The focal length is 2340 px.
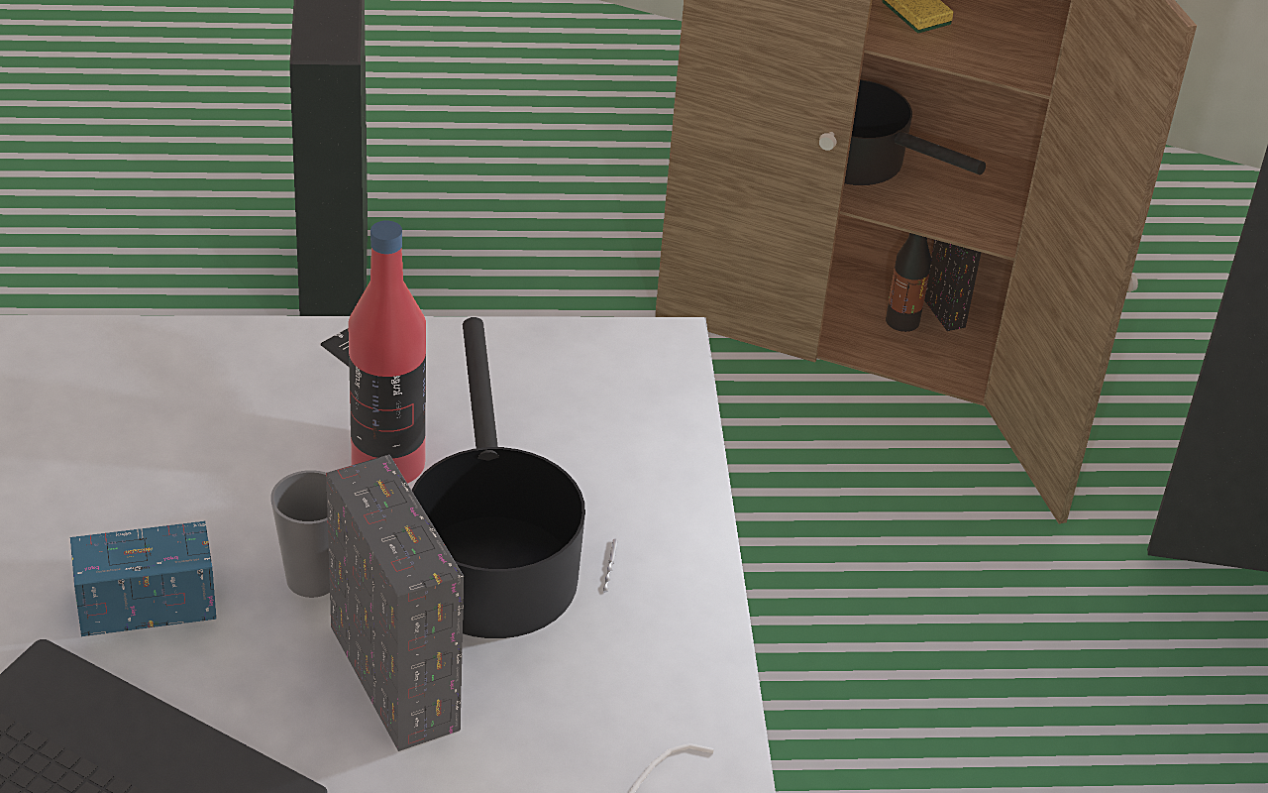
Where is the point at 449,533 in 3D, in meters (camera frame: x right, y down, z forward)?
(-0.185, 0.137, 2.335)

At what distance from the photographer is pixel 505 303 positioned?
4.040m

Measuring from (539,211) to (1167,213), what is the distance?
3.848ft

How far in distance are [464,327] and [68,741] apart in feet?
1.929

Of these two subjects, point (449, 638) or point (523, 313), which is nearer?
point (449, 638)

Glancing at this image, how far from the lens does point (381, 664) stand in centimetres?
209.9

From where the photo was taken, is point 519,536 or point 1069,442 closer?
point 519,536

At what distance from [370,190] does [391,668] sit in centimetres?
228.5

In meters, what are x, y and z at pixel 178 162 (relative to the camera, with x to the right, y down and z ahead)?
(-0.834, -0.429, 4.285)

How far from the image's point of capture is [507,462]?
230.9 cm

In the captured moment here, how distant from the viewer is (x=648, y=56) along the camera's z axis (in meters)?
4.643

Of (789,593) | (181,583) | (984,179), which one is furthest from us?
(984,179)

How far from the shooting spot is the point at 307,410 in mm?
2463

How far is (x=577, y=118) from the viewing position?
4469 millimetres

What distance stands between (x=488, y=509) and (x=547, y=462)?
9.8 centimetres

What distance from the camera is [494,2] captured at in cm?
475.7

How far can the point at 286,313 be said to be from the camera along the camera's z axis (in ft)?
13.068
